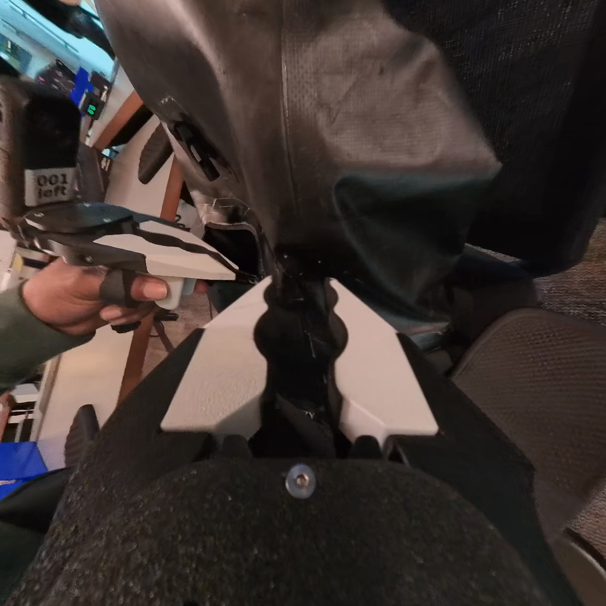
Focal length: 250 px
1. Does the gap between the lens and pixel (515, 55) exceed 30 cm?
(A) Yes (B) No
B
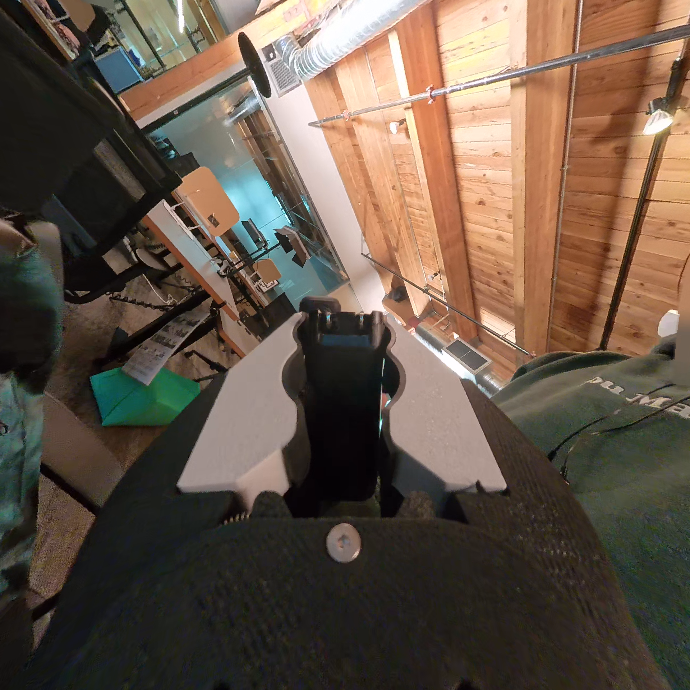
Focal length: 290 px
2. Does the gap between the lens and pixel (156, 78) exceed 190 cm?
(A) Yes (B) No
A
